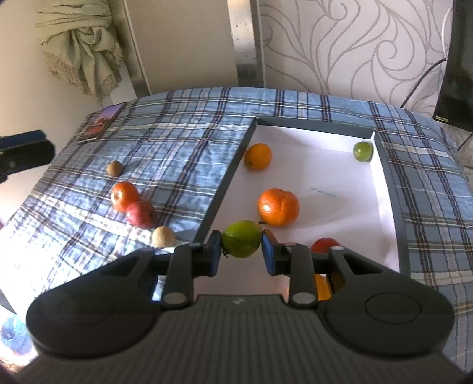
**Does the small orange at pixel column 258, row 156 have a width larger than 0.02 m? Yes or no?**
yes

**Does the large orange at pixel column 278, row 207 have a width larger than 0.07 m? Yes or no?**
no

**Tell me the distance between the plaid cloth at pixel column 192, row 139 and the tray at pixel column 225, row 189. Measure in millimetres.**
approx 162 mm

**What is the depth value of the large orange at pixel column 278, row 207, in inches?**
I'd say 7.6 in.

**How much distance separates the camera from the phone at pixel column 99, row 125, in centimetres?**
44.0 cm.

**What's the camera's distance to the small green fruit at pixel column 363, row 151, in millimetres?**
I'd estimate 253 mm.

